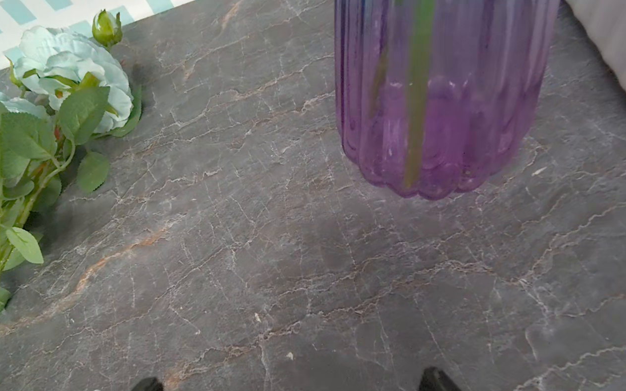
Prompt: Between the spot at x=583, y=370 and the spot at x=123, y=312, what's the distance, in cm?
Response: 27.1 cm

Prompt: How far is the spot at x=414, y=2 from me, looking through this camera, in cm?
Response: 14.1 cm

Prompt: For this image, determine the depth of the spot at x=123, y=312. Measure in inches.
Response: 9.0 in

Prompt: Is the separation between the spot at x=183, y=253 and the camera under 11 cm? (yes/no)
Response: no

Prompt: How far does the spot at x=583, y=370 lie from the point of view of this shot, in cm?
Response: 16.2 cm

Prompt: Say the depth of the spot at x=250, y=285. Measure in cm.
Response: 21.7 cm

